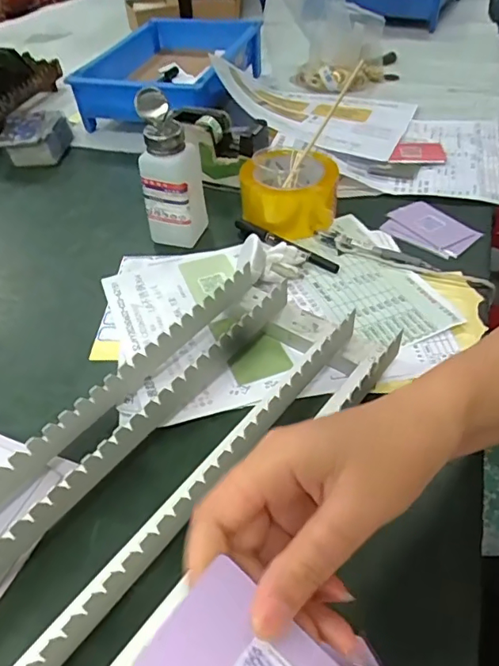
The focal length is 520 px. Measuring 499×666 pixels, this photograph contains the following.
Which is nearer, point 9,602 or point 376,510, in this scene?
point 376,510

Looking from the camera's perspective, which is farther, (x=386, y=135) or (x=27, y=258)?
(x=386, y=135)

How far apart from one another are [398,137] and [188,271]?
36.1cm

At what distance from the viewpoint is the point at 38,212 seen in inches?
25.46

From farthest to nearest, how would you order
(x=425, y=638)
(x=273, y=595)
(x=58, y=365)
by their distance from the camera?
(x=58, y=365)
(x=425, y=638)
(x=273, y=595)

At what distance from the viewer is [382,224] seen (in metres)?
0.592

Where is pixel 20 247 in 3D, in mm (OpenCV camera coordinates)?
(-262, -98, 593)

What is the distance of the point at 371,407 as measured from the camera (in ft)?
0.774

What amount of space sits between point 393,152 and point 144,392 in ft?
1.499

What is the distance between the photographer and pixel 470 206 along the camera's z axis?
594 mm

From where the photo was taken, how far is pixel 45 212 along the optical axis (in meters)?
0.652

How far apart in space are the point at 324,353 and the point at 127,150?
0.487 m

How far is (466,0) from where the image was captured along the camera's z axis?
1.035m

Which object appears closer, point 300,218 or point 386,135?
point 300,218

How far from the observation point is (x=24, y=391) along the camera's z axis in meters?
0.446

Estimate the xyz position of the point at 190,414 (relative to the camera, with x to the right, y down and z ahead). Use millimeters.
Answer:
(-47, 64, 408)

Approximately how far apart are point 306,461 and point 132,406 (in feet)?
0.756

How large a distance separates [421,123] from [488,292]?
342 millimetres

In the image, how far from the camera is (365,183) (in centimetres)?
63.1

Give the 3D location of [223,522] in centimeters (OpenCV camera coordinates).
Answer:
(-1.1, 7.8, 21.4)

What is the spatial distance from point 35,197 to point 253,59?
456 millimetres

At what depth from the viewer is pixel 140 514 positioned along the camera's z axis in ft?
1.187

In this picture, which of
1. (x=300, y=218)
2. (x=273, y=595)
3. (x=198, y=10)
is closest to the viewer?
(x=273, y=595)
